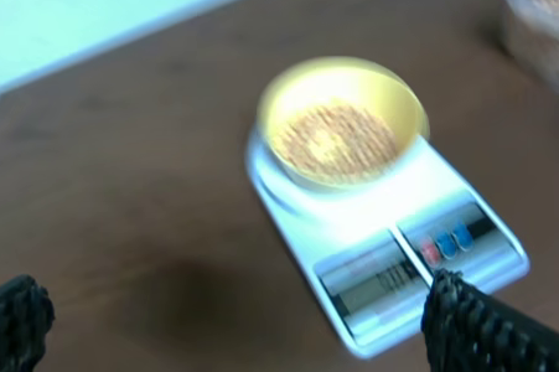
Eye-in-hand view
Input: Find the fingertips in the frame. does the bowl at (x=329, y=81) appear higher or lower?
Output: higher
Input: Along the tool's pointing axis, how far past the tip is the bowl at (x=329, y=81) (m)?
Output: 0.27 meters
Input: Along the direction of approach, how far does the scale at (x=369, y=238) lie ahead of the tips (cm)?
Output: 18 centimeters
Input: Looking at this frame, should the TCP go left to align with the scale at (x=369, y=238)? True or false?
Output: false
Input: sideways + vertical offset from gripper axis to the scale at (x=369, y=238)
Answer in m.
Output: right 0.10 meters, down 0.12 meters
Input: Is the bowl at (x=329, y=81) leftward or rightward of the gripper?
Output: right
